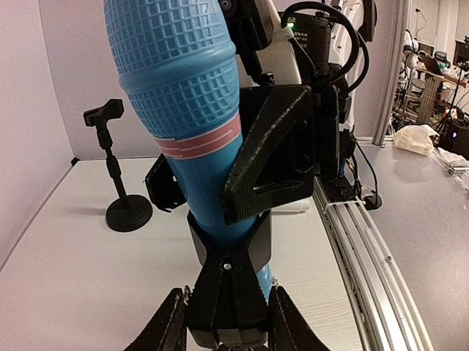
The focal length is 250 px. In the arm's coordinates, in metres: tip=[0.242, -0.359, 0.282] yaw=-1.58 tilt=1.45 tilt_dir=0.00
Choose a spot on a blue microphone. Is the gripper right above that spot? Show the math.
Blue microphone: pixel (173, 49)
Spot straight below the gripper: (226, 300)
Gap right in the picture ≈ -0.011 m
Gap up in the picture ≈ 0.027 m
Picture right, in the arm's axes = (cos(yaw), sin(yaw)) = (cos(-1.58), sin(-1.58)) = (-0.009, -1.000)
Picture up, in the arm's axes = (-sin(yaw), cos(yaw)) = (1.000, -0.009)
Move = gap right × picture right + gap up × picture up = -0.011 × (-0.009, -1.000) + 0.027 × (1.000, -0.009) = (0.027, 0.011) m
Target = tip + move = (0.242, -0.359) + (0.027, 0.011) = (0.269, -0.348) m
Length of the move = √(0.027² + 0.011²) = 0.029 m
Lined up (within 0.02 m)? 0.029 ≥ 0.02, so no
